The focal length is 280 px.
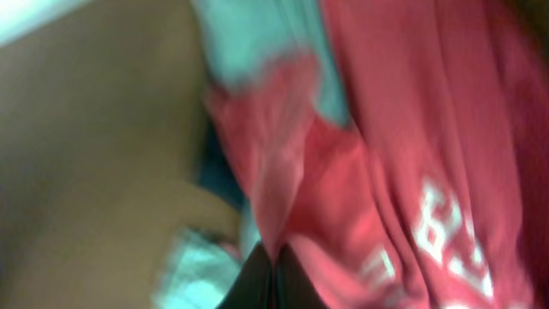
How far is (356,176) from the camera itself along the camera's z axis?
237 mm

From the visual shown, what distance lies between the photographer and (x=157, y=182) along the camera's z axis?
11.90 inches

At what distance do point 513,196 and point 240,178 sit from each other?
229 mm

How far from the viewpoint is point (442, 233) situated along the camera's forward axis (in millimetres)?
224

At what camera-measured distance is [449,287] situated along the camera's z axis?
21.8cm

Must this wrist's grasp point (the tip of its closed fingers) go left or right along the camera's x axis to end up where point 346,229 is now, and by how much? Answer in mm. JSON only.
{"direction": "right", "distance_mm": 62}

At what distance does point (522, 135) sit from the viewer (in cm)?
23.6

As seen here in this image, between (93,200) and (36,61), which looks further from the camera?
(36,61)

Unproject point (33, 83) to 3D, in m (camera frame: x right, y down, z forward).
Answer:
(-0.300, -0.088, 0.346)

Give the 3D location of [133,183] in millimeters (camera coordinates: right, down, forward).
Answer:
(-153, 33, 306)

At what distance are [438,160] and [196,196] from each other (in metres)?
0.233

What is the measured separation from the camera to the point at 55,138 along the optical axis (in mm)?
329

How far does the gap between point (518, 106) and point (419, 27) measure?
0.111 m

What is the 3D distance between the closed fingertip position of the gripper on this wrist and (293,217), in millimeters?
144

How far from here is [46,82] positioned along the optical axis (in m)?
0.344

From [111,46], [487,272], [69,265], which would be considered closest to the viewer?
[487,272]

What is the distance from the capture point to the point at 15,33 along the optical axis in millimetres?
363

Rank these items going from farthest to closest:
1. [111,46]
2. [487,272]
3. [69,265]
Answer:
[111,46]
[69,265]
[487,272]

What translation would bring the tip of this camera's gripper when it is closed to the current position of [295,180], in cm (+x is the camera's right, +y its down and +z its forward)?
(2.0, -1.2, 14.5)

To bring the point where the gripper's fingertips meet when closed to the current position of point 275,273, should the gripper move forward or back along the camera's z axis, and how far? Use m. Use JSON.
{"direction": "back", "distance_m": 0.022}

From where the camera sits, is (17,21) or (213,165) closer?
(213,165)

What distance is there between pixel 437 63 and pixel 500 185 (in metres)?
0.119

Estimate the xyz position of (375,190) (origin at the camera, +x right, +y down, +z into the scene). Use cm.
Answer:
(8.7, 3.2, 23.5)

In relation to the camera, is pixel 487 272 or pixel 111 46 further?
pixel 111 46

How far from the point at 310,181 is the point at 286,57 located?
11.9 cm

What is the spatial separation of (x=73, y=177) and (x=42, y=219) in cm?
5.8

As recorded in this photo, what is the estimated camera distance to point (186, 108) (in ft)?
1.025
